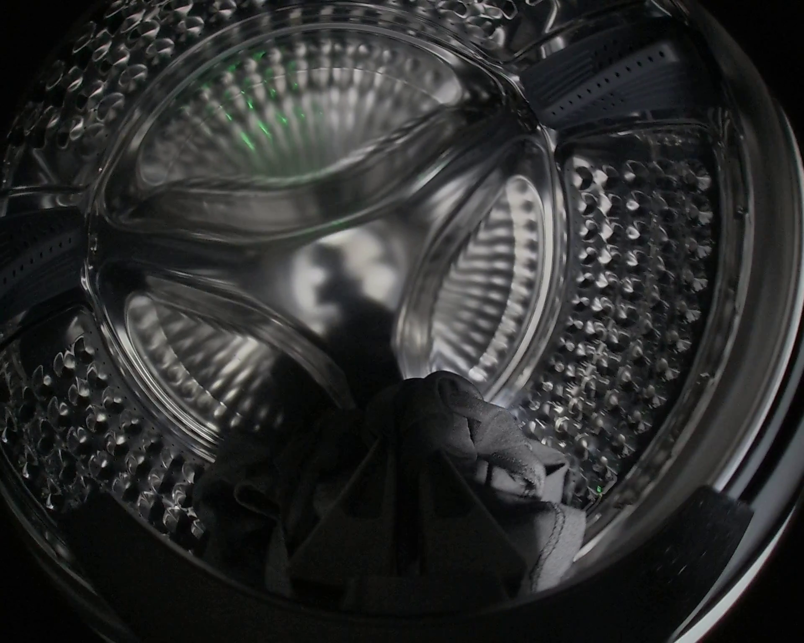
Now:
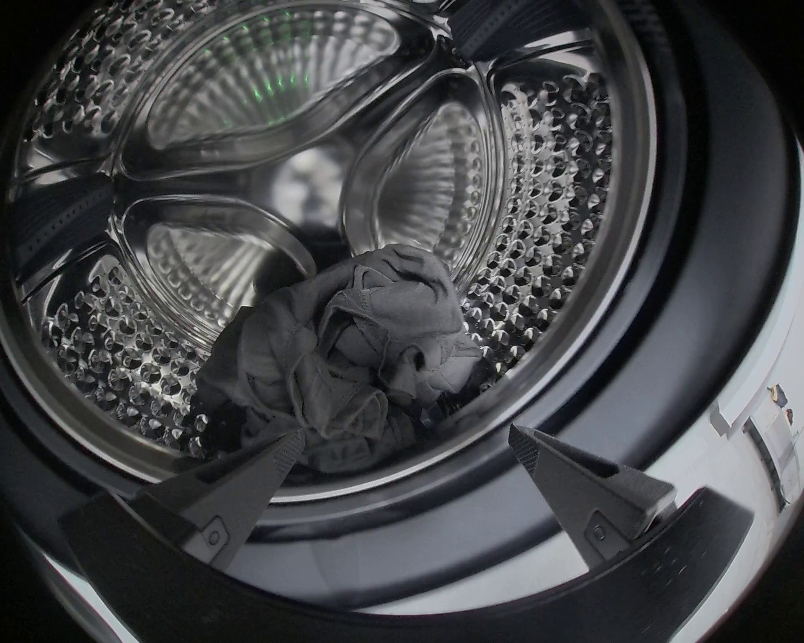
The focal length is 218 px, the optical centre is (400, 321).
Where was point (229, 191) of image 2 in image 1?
[234, 273]
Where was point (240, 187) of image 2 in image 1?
[247, 269]
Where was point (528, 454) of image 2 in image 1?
on the gripper
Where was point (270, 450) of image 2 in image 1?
on the gripper
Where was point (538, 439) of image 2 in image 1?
on the gripper
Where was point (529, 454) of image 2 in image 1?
on the gripper
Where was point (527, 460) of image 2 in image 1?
on the gripper
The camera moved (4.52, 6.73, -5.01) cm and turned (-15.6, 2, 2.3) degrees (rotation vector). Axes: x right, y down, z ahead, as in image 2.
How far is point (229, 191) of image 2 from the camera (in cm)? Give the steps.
In image 1: (234, 273)
Lens distortion: too large to triangulate
Depth by eye ≈ 16.1 cm
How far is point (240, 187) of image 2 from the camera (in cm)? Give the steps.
In image 1: (247, 269)
Lens distortion: too large to triangulate
Depth by eye ≈ 16.2 cm
